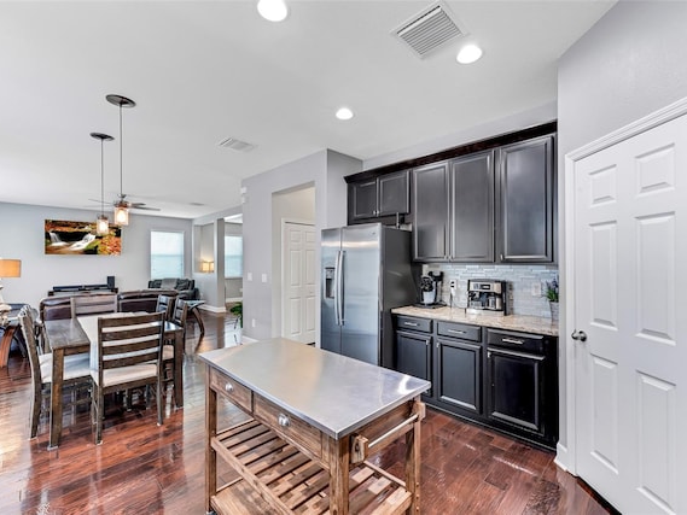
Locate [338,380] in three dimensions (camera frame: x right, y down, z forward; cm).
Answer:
(-2, 56, 145)

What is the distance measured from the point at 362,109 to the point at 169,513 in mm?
3245

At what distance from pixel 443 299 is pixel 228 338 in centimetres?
426

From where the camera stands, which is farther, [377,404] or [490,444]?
[490,444]

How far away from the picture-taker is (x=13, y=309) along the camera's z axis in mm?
6214

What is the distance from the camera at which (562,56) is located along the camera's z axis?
211cm

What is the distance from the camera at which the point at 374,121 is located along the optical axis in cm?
323

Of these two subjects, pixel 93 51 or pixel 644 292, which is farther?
pixel 93 51

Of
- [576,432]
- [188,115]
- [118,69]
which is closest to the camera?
[576,432]

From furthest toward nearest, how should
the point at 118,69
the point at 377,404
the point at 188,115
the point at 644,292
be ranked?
the point at 188,115 > the point at 118,69 > the point at 644,292 > the point at 377,404

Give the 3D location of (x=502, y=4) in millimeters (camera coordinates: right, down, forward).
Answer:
(880, -1393, 1717)

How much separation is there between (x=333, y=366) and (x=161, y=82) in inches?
99.6

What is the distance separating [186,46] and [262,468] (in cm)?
254

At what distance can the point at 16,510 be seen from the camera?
74.0 inches

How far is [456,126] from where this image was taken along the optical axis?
10.8 feet

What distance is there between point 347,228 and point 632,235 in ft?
8.04

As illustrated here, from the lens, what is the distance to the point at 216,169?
5.01 meters

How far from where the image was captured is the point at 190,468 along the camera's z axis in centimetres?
223

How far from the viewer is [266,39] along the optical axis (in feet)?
6.73

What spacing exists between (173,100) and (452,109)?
249 centimetres

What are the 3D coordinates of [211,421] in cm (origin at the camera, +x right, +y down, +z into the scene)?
(-71, 90, 179)

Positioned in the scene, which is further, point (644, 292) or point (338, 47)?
point (338, 47)

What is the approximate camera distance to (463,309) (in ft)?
10.9
